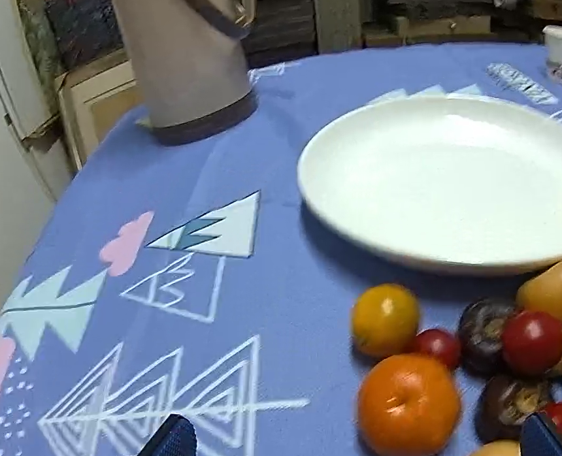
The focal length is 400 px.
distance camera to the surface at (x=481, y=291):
22.3 cm
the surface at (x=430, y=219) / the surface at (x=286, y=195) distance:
13.2 cm
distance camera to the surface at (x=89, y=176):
52.6 cm
